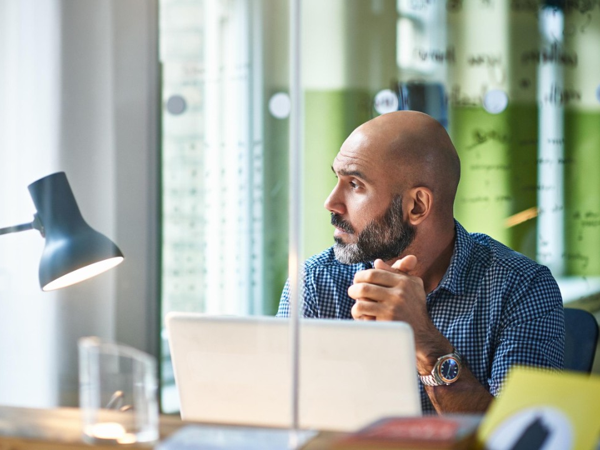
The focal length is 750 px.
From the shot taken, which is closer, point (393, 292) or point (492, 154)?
point (393, 292)

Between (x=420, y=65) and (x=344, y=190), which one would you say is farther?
(x=420, y=65)

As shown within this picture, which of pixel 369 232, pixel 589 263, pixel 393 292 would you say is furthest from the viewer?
pixel 589 263

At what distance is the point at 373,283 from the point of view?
1.35 m

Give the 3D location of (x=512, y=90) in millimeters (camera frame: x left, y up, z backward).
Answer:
(-817, 518, -2930)

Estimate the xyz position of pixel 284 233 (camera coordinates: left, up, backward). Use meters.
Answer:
(0.06, -0.03, -3.04)

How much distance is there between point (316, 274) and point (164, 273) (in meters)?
1.03

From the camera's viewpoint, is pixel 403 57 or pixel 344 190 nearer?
pixel 344 190

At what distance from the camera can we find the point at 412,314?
4.40ft

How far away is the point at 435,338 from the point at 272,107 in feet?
6.10

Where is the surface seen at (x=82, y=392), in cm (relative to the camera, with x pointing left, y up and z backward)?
(26, -20, -87)

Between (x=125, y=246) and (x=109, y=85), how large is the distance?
15.7 inches

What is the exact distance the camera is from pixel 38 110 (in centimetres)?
172

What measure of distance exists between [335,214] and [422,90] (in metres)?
1.33

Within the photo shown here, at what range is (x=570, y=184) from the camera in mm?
2872

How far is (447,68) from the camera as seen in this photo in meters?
2.98

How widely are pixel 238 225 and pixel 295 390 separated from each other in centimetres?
202

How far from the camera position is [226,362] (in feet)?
3.43

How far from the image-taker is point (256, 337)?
103 cm

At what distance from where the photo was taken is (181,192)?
2.91m

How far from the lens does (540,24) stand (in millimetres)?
2889

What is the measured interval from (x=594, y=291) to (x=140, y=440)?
2386mm

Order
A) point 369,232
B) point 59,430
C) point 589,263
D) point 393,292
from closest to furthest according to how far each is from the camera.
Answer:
point 59,430 < point 393,292 < point 369,232 < point 589,263
